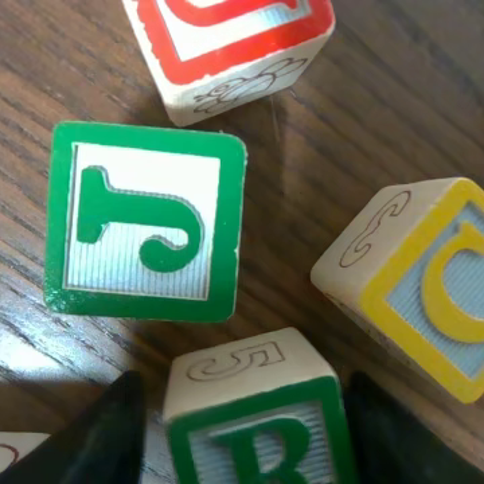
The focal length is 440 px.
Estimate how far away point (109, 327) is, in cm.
9.8
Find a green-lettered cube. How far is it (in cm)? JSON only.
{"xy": [256, 422], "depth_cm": 7.2}
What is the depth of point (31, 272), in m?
0.096
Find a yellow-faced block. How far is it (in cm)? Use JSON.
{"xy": [434, 270], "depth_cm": 7.3}
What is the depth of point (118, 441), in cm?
7.6
